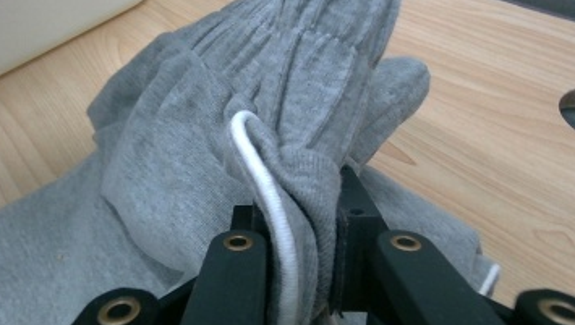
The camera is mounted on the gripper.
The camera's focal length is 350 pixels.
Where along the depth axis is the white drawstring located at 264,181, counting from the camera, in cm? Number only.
7.7
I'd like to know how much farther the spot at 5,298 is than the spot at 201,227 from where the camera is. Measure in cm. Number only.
5.6
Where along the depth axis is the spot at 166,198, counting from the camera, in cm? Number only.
11.5
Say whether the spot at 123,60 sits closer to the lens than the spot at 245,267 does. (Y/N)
N.
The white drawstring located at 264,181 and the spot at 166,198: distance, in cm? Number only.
5.2
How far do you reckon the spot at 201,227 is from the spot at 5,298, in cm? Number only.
12.8
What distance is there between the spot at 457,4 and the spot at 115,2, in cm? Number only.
29.7
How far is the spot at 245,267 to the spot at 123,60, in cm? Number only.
27.3
